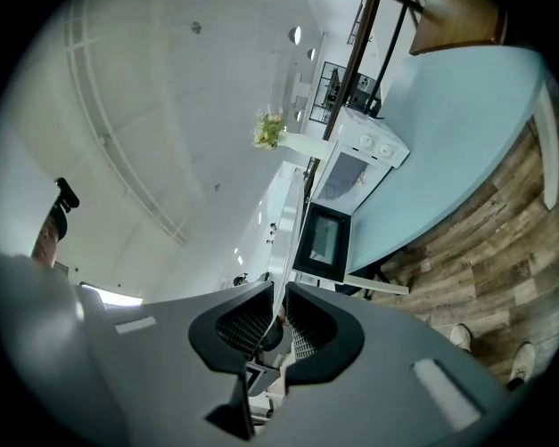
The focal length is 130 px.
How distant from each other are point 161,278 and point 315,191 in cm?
373.7

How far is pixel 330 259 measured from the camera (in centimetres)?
56.8

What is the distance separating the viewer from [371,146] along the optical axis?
0.340 m

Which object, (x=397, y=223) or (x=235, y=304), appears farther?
(x=397, y=223)

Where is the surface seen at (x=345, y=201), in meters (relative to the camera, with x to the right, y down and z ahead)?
(0.331, -0.108, 0.628)

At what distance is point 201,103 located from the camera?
1.978 meters

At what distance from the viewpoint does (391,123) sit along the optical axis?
38.1 cm

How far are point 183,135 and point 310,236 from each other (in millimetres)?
3080

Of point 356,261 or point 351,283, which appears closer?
point 356,261

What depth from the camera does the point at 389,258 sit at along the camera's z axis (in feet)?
3.301

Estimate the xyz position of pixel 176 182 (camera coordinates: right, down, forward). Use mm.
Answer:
(-2169, -837, 2378)

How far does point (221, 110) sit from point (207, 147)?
97.4cm

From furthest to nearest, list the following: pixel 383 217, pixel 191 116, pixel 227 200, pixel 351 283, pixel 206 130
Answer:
pixel 227 200
pixel 206 130
pixel 191 116
pixel 351 283
pixel 383 217

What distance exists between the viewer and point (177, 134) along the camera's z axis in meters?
1.923

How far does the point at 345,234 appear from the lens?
1.999 ft

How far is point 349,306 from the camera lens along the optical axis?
0.213 ft

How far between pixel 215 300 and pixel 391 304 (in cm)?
143.5

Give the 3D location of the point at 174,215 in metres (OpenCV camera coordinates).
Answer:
(-2.346, -0.150, 2.566)

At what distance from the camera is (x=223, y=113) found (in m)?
2.576

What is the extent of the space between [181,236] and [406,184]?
150.72 inches

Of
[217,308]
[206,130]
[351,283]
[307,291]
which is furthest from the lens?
[206,130]

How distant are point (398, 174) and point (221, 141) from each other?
3763 mm

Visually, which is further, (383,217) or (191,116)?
(191,116)
